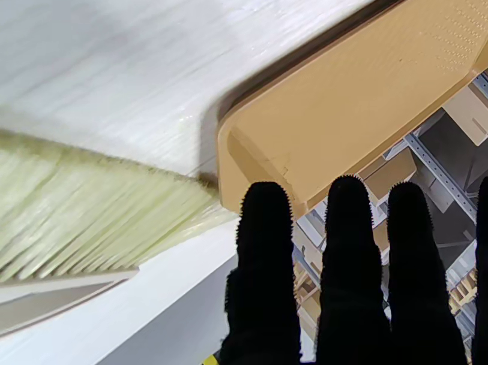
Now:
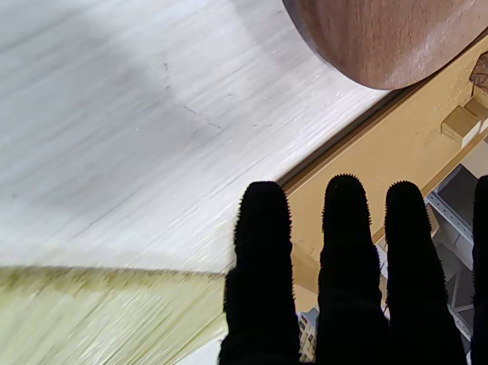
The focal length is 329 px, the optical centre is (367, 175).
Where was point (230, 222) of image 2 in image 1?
[196, 118]
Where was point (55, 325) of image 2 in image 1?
[6, 191]
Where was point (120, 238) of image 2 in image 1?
[74, 109]
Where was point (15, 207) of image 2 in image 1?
out of view
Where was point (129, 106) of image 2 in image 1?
out of view
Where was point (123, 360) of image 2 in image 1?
[86, 247]
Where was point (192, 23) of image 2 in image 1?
out of view
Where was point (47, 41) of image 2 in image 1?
out of view
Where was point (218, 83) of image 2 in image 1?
out of view
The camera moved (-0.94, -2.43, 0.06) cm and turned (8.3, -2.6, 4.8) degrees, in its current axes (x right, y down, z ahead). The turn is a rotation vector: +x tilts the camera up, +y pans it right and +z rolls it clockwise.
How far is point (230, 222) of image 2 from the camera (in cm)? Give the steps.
Same point in image 1: (196, 118)
Lens distortion: small
Without the rotation = (196, 118) rotated by (-8.3, 2.6, -4.8) degrees = (214, 180)
Shift in y = 180 − 222 = -42 px
Pixels from centre = 180 − 175 = 5 px
Depth = (focal length × move down − pixels from centre × move ahead) / shift = (329 × (-2.43) − 5 × 0.06) / (-42) = (-799.47 − 0.3) / (-42) = -799.77 / (-42) = 19.0 cm
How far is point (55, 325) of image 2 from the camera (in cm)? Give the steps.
Same point in image 1: (6, 191)
Lens distortion: too large to triangulate
Depth ≈ 13.3 cm
